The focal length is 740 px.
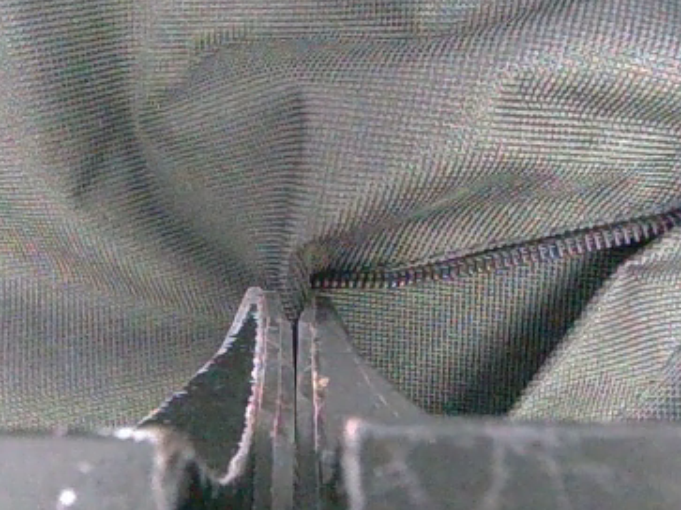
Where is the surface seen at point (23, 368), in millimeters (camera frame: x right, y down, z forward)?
(-72, 26, 166)

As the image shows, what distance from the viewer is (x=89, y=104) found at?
140 mm

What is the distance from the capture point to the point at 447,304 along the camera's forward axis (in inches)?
5.64

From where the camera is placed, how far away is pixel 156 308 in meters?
0.162

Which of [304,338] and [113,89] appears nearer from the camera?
[304,338]

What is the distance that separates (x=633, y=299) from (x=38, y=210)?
0.120 meters

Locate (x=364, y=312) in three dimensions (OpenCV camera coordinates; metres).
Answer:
(0.005, 0.011, 0.142)

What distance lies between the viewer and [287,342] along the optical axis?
0.116 meters

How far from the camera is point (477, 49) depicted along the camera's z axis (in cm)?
12.6

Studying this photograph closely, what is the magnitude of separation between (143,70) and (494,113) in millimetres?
65

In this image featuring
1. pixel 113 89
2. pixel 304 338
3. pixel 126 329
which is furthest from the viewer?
pixel 126 329

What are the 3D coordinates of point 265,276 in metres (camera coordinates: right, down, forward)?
(-0.014, 0.004, 0.141)

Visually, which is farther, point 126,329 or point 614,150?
point 126,329

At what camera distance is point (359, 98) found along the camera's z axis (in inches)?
5.05

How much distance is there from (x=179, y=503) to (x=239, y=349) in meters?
0.075

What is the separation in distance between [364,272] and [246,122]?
0.119ft

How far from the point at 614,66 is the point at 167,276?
9.7 centimetres

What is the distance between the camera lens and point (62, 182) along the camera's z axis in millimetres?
148

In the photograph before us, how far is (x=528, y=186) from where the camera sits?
134 mm

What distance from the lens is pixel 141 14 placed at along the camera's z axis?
0.436 ft

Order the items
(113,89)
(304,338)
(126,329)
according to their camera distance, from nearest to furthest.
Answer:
(304,338) → (113,89) → (126,329)

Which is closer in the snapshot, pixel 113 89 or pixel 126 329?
pixel 113 89

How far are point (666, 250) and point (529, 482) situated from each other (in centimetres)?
11.7
